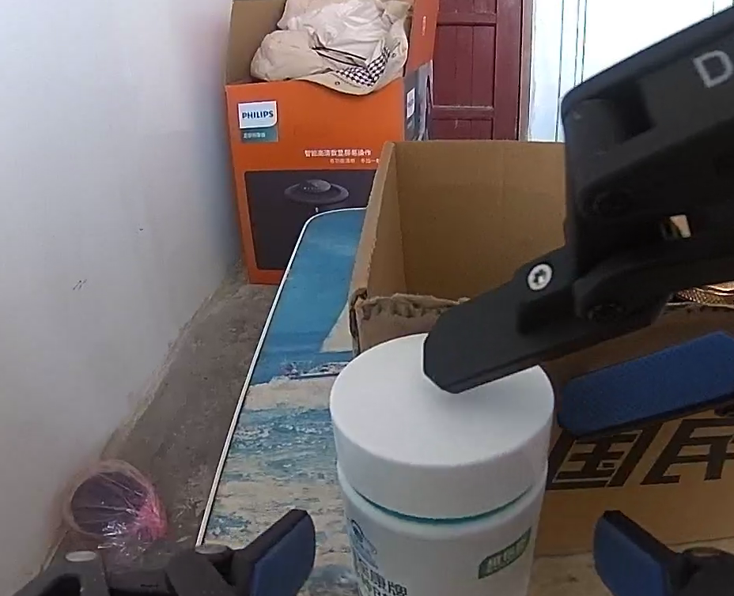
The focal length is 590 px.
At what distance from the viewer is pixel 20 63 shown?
75.0 cm

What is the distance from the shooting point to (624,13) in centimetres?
176.3

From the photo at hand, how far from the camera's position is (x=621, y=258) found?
8.3cm

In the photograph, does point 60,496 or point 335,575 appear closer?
point 335,575

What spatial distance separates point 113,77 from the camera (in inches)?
40.03

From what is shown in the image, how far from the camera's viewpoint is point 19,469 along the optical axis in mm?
767

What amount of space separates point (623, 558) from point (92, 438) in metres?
1.054

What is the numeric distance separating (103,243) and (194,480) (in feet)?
1.527

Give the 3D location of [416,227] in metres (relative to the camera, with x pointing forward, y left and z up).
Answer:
(0.374, -0.031, 0.045)

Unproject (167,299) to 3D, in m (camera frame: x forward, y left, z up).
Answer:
(1.278, 0.449, 0.007)

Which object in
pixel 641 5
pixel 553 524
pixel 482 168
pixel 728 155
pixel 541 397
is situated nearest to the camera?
pixel 728 155

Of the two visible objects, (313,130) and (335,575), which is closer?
(335,575)

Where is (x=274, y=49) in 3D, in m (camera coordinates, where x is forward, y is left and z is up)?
(1.300, 0.231, 0.588)

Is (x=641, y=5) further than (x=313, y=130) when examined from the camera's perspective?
Yes

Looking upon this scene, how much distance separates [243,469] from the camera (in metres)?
0.273

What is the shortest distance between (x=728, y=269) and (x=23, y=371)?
93.8 centimetres

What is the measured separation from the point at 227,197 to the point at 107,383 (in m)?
0.695

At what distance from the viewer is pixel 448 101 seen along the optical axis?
79.87 inches

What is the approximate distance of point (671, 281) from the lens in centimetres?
8.1

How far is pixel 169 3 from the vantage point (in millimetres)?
1185

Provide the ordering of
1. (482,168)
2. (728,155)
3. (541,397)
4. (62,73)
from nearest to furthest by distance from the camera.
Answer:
(728,155)
(541,397)
(482,168)
(62,73)

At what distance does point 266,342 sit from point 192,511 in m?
0.640

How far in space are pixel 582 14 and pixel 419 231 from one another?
185.1 centimetres
